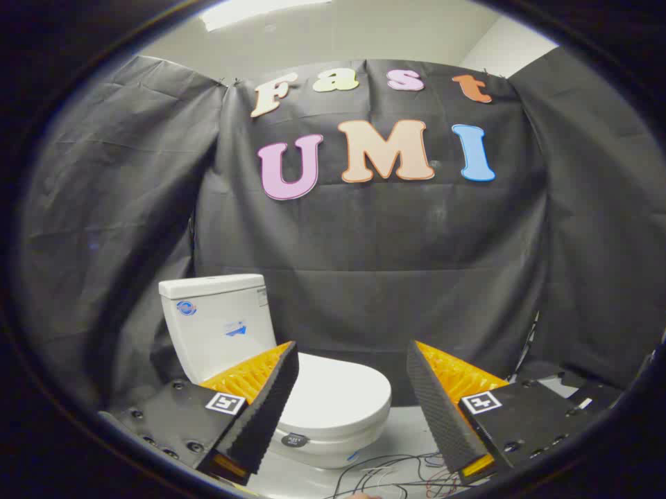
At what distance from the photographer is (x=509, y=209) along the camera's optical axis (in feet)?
2.27

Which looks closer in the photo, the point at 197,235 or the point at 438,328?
the point at 438,328

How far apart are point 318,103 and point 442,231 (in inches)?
31.75

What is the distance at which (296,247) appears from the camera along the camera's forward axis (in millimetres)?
861

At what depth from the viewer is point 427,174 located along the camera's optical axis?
0.73 metres

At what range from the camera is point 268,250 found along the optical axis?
88.7cm

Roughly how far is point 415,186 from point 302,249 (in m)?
0.50

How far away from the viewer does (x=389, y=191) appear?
0.77m

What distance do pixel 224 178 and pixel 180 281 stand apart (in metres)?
0.65

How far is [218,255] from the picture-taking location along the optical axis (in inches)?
36.33

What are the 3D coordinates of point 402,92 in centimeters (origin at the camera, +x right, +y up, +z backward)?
(27.2, 79.6, -72.5)

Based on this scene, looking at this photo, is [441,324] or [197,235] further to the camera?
[197,235]

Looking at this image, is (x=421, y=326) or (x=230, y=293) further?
(x=421, y=326)

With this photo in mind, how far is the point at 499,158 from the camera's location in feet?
2.22

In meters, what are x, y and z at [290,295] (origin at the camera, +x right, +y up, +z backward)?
(-0.170, -0.205, -0.864)

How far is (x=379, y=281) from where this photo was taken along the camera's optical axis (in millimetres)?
797

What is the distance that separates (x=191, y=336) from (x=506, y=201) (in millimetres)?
1172

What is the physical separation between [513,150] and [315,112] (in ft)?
2.87

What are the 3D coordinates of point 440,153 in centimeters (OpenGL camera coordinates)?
(39.5, 42.6, -72.0)

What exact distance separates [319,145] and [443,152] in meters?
0.48

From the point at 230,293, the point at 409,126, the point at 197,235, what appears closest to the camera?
the point at 230,293

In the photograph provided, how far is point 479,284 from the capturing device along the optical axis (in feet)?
2.38

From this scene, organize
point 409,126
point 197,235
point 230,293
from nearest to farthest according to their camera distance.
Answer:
1. point 230,293
2. point 409,126
3. point 197,235
